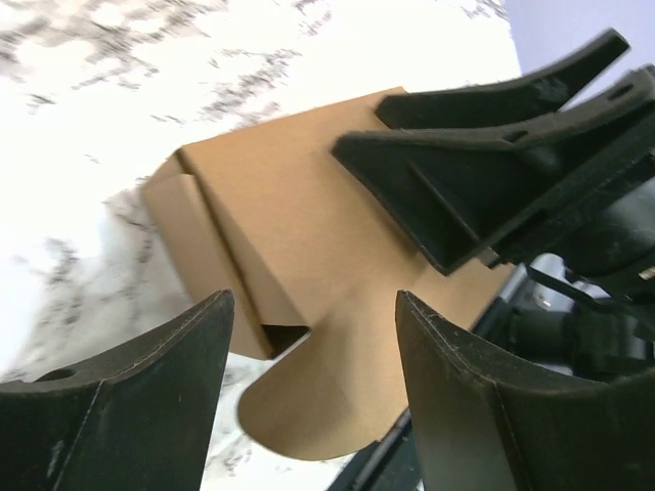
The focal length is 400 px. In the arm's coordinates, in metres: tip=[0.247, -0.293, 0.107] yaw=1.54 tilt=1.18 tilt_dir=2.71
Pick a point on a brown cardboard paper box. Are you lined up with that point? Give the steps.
Brown cardboard paper box: pixel (258, 212)
Where the gripper would land if lowered vertically: (304, 301)
Error right in the picture ~ -0.012 m
Error up in the picture ~ 0.036 m
Picture right, in the arm's axes = (cos(yaw), sin(yaw)) = (cos(1.54), sin(1.54)) = (0.031, 1.000)
Picture up, in the arm's axes = (-sin(yaw), cos(yaw)) = (-1.000, 0.031)
Move = error right * picture right + error up * picture up = -0.012 * (0.031, 1.000) + 0.036 * (-1.000, 0.031) = (-0.036, -0.011) m
Target = tip + move = (0.247, -0.293) + (-0.036, -0.011) = (0.211, -0.304) m
Length of the move = sqrt((-0.036)**2 + (-0.011)**2) = 0.038 m
Lined up (within 0.02 m)? 0.038 >= 0.02, so no
